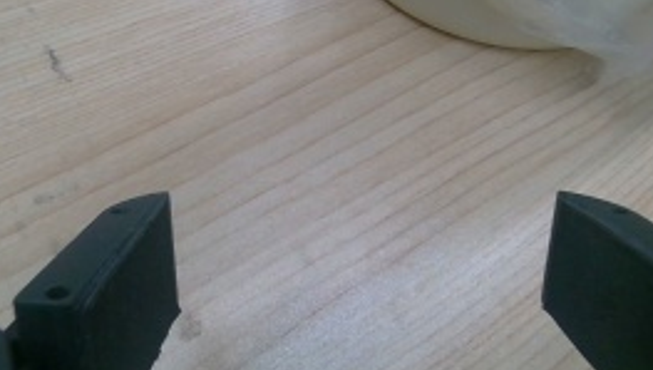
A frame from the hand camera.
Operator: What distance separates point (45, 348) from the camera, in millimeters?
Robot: 65 millimeters.
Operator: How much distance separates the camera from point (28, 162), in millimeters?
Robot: 153 millimeters.
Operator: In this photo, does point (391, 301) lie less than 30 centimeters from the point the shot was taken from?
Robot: Yes.
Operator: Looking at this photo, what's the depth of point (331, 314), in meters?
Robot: 0.136 meters.
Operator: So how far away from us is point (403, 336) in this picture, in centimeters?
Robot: 13.5 centimeters.
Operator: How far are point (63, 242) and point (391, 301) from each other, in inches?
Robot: 3.5 inches.
